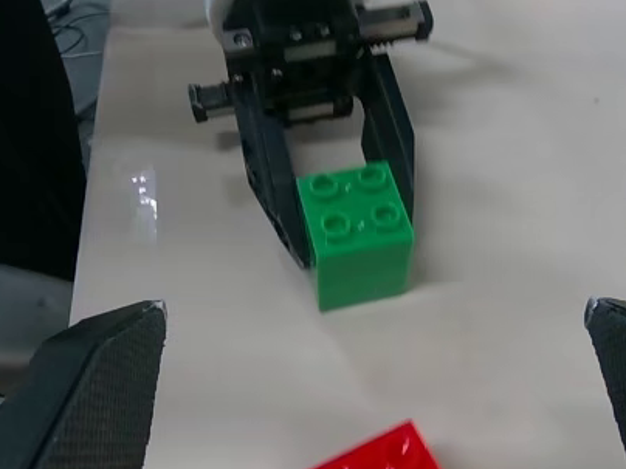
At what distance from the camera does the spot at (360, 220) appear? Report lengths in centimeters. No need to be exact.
about 19 cm
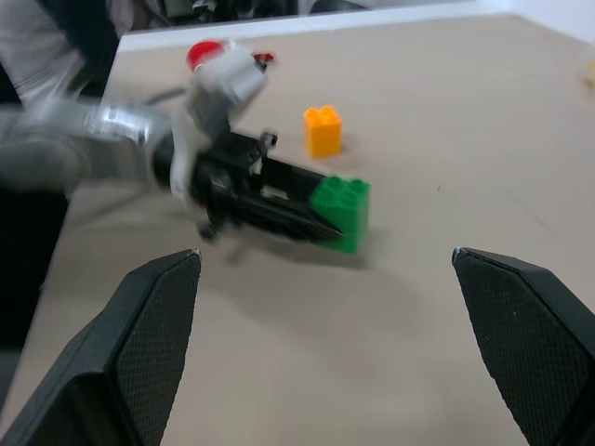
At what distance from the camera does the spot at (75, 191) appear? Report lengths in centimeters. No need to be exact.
about 33 cm
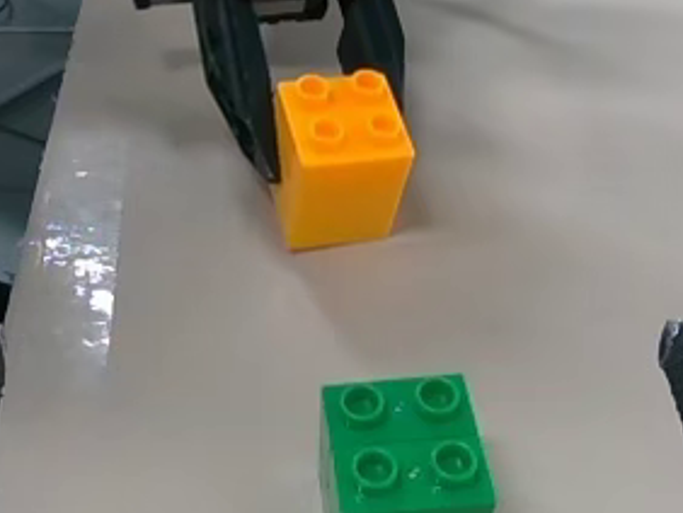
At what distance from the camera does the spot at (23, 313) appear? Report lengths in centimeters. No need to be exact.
about 25 cm
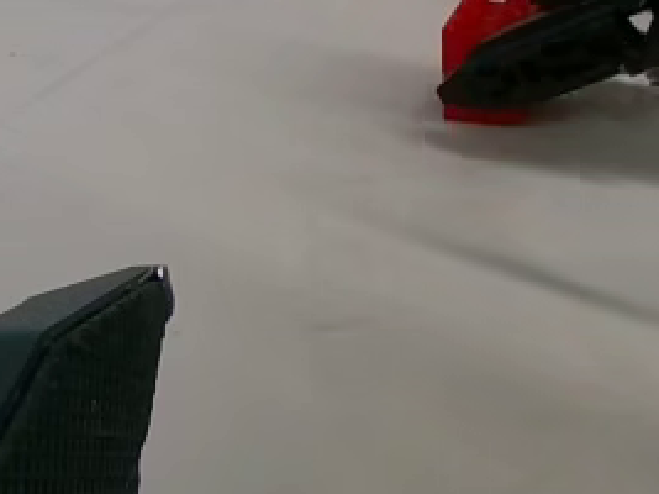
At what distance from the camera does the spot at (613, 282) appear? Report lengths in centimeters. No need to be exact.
about 28 cm
